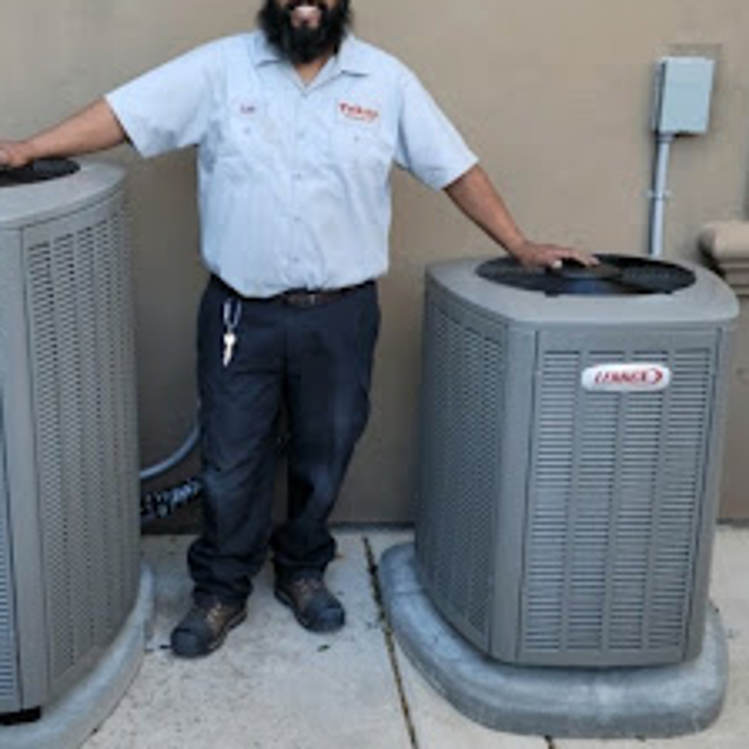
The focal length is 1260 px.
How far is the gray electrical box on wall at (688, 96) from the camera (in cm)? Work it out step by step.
Endpoints: (684, 54), (684, 137)
Physical span ~ 22.4 cm
Apparent span = 137 - 54 = 83 px
Distance = focal length * physical span / apparent span = 1260 * 22.4 / 83 = 340.0 cm
